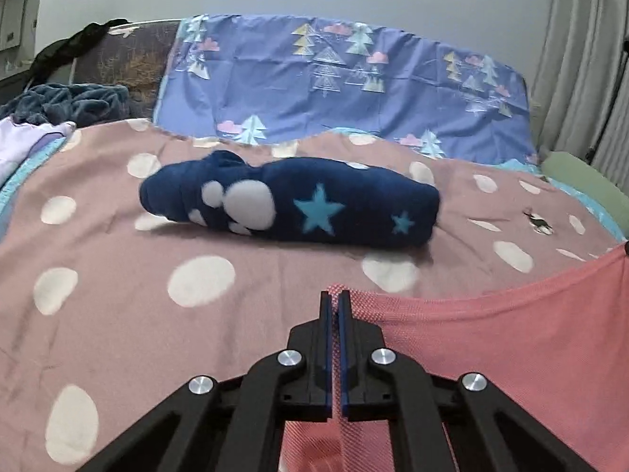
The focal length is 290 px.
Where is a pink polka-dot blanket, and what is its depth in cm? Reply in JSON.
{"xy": [99, 304], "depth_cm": 20.8}
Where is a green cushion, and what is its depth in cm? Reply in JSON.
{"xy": [562, 167], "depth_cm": 98.3}
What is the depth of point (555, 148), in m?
1.165
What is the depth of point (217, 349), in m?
0.199
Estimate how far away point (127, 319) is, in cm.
20.2
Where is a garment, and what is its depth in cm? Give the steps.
Pixel: (291, 199)
Opposite edges: (286, 240), (292, 157)
Size in the image = √((292 - 286)² + (240 - 157)²) = 83 px
Actual size ≈ 9.6 cm
Depth = focal length × actual size / size in the image = 290 × 9.6 / 83 = 33.5 cm
